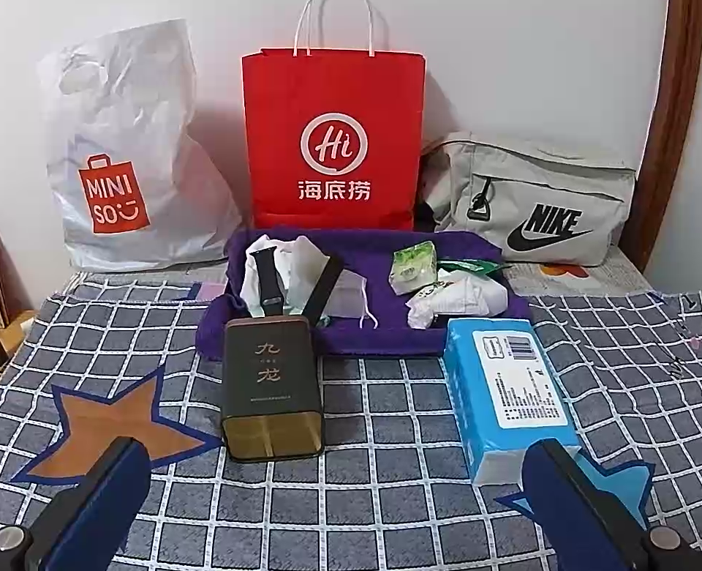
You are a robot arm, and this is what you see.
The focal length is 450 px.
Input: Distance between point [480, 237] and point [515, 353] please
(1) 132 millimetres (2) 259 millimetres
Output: 2
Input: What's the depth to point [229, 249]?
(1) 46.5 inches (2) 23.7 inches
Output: 2
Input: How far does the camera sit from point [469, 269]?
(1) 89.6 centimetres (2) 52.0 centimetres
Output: 2
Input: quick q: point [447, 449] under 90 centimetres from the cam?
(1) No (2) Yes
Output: 2
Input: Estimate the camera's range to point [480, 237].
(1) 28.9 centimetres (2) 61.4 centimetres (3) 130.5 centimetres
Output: 2
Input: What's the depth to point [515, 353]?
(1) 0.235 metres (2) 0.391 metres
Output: 2
